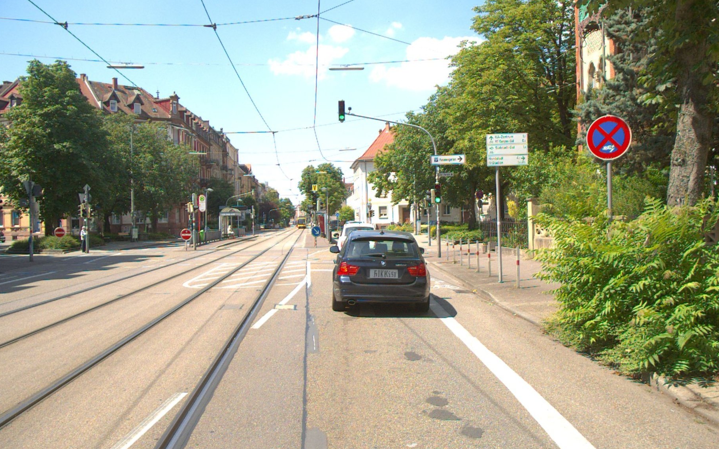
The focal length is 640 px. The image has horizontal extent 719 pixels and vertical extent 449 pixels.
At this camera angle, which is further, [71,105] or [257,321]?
[71,105]

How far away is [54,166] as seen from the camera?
4611 cm

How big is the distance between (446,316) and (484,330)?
61.6 inches

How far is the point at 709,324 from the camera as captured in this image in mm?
6680

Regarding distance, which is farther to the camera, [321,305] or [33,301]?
[33,301]

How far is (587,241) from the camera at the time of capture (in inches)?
318

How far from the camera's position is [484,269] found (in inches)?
759

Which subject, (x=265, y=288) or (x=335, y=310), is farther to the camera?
(x=265, y=288)

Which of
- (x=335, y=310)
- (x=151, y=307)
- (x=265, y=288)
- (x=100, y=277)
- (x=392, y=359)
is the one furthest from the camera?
(x=100, y=277)

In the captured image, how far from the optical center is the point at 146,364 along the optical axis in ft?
23.5

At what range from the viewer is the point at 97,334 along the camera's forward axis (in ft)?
30.2

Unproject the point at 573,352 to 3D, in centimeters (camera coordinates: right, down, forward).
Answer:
(269, 154, 803)

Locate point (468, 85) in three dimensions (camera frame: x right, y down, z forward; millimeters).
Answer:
(5948, -7236, 34693)

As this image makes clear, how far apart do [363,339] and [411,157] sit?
3937 centimetres

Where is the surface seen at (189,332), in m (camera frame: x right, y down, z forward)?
(-2.44, 1.48, 9.20)

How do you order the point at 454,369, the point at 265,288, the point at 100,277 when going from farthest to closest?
1. the point at 100,277
2. the point at 265,288
3. the point at 454,369

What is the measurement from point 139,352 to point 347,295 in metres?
3.70

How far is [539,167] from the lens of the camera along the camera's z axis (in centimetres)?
2245

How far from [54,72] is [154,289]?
1509 inches

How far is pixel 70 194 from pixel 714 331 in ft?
172

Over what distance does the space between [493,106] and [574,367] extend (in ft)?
91.6

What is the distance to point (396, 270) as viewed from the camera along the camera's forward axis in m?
10.6

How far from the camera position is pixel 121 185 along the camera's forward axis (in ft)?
192
